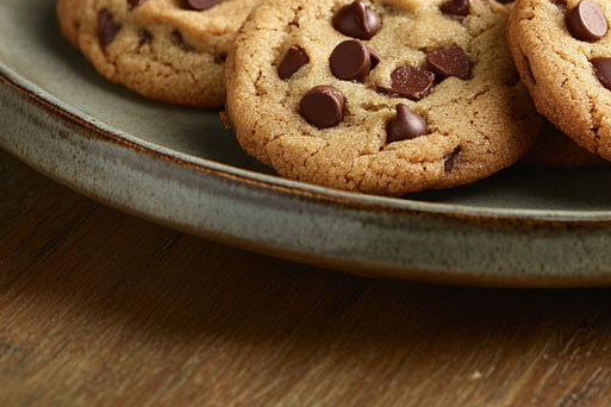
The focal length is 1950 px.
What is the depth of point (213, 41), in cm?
47.8
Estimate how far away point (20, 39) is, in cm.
49.6
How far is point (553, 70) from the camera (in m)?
0.44
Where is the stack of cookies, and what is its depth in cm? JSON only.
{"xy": [504, 17], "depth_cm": 46.8}
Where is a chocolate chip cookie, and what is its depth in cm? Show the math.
Position in the image: (380, 81)
Opposite edges: (225, 71), (528, 95)
Apparent size = √((528 - 225)² + (95 - 71)²) = 304 px
Physical size ≈ 7.0 cm
Depth = focal length × physical size / apparent size = 1950 × 7.0 / 304 = 44.9 cm
